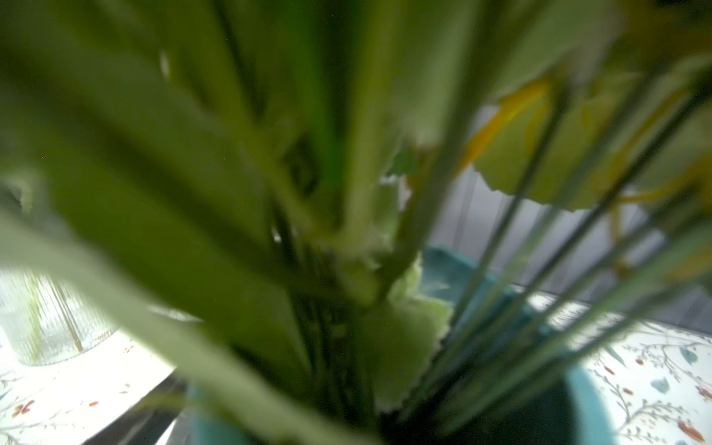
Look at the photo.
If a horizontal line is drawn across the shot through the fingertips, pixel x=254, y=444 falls below it.
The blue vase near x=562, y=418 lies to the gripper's right.
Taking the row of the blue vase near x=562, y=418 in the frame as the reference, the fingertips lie above it.
